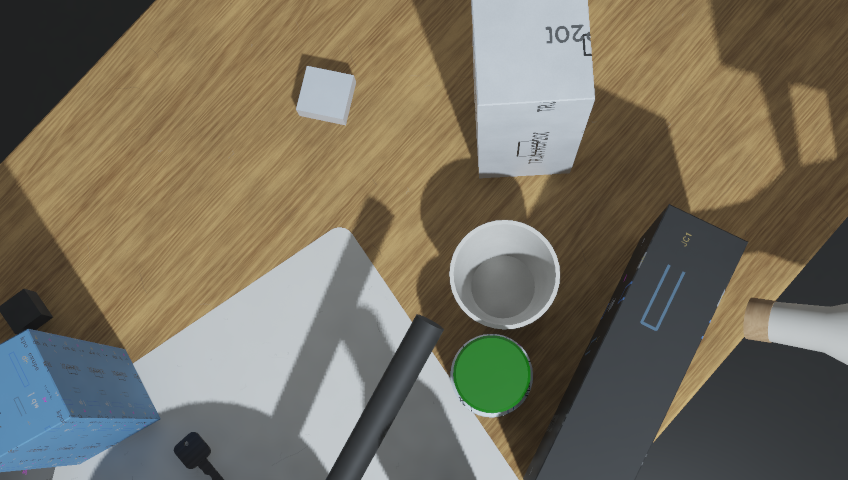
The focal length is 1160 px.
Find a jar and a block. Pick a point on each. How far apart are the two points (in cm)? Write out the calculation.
Jar: pixel (491, 375), depth ≈ 82.9 cm
Block: pixel (326, 95), depth ≈ 95.3 cm
Offset in the image plane ≈ 25.1 cm
Depth offset = 95.3 - 82.9 = 12.4 cm
Total distance = √(offset in the image plane² + depth offset²) = √(25.1² + 12.4²) = 28.0 cm
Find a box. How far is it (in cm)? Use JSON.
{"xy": [66, 400], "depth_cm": 74.2}
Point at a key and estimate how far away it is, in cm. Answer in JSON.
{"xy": [196, 455], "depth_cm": 92.7}
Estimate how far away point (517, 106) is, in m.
0.743
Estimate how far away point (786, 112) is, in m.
0.951
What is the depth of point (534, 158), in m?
0.892
